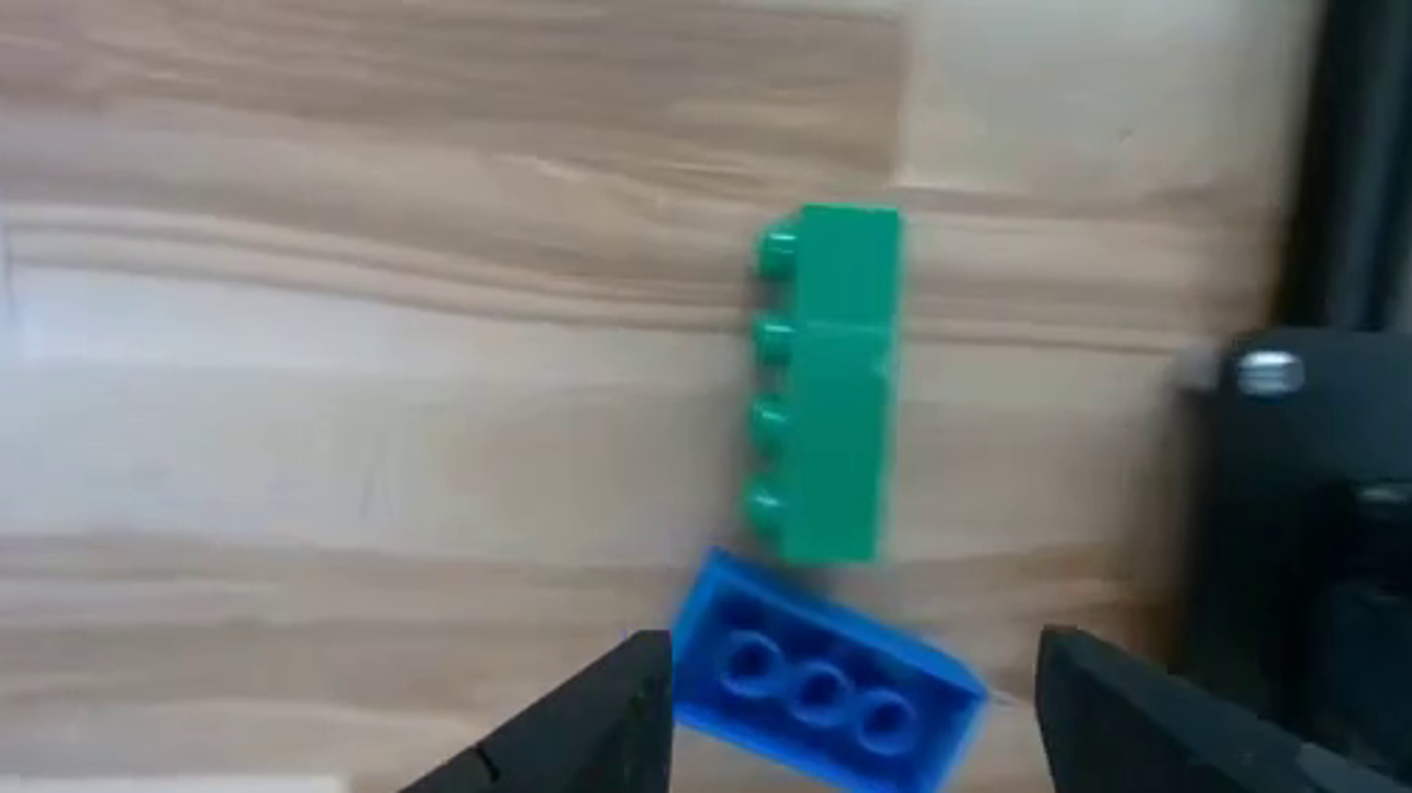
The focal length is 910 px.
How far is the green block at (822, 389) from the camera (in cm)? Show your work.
True size ≈ 6.4 cm
Endpoints: (814, 564), (832, 207)
Size in the image = √((832 - 814)² + (564 - 207)²) = 357 px
Distance from the camera = focal length · true size / size in the image = 910 · 6.4 / 357 = 16.3 cm
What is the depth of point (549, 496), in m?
0.193
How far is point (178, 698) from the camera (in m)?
0.192
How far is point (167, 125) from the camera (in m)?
0.170
